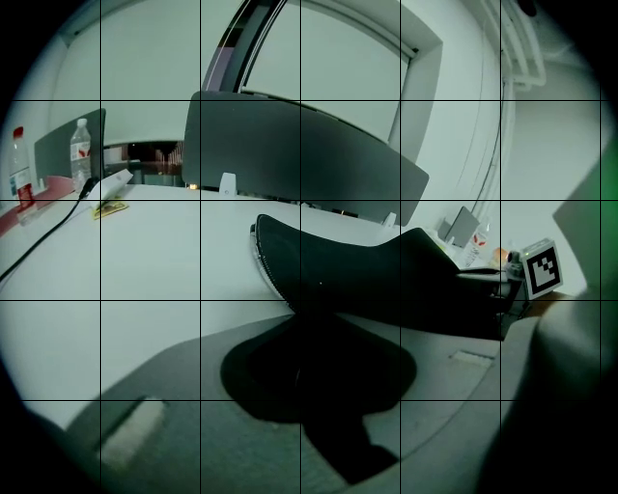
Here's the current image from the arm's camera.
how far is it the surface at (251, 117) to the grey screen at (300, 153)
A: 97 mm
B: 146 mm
B
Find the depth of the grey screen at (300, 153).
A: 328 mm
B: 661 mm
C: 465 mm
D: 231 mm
A
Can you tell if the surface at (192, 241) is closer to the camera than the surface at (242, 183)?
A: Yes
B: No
A
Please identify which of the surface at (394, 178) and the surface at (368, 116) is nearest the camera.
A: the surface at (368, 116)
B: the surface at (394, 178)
B
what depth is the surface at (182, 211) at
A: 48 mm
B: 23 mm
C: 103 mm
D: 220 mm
D
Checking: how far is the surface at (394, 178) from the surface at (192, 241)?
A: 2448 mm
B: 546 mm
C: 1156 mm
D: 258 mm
B
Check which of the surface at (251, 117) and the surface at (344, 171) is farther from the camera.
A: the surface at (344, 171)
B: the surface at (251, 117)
A
